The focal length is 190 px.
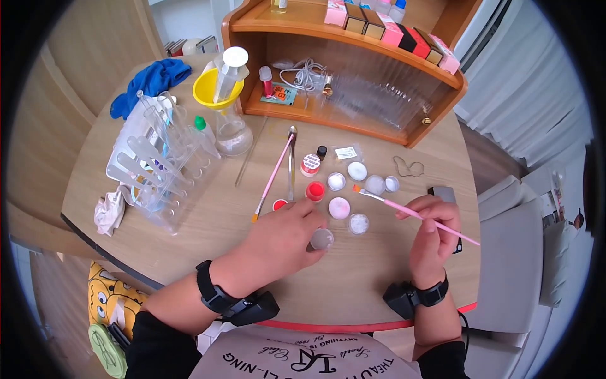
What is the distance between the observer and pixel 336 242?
289 millimetres

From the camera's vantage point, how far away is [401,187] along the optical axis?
0.324 metres

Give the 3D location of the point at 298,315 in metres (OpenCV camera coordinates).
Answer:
(-0.006, 0.189, 0.245)

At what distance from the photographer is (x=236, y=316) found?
197 millimetres

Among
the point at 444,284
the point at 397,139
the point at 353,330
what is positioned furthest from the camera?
the point at 397,139

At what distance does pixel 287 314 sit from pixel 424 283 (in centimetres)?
19.9

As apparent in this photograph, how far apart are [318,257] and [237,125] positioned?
244mm

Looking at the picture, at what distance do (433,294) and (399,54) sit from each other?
12.74 inches

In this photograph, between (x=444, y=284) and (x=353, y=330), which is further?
(x=353, y=330)

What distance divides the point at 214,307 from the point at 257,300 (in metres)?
0.052

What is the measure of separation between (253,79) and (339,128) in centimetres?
20.4

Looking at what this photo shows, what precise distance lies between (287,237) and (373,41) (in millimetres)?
274

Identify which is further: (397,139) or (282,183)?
(397,139)

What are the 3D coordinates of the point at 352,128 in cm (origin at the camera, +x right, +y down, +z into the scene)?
(9.7, -11.5, 35.2)

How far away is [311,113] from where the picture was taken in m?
0.354

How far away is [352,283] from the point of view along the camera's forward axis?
0.264 meters

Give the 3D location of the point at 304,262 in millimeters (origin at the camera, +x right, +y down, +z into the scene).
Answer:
(3, 93, 232)

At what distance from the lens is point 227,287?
6.90 inches

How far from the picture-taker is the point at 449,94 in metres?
0.212

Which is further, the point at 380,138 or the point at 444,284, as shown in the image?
the point at 380,138

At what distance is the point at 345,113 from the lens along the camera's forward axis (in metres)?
0.366

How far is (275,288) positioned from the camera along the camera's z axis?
0.259 metres

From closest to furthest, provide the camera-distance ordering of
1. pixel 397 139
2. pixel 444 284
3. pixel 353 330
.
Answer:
pixel 444 284
pixel 353 330
pixel 397 139
